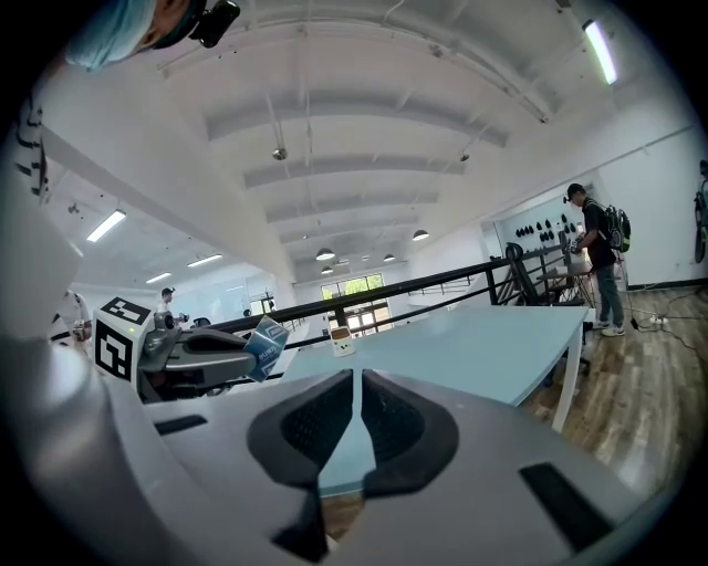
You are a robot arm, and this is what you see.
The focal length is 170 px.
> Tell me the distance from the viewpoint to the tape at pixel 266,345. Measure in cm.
around 19.1 cm
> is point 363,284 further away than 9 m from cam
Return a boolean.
false
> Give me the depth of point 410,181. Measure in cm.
around 435.8 cm
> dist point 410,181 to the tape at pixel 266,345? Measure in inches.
around 215.9 in
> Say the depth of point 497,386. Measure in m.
around 0.266 m
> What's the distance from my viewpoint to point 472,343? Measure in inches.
around 20.4 in
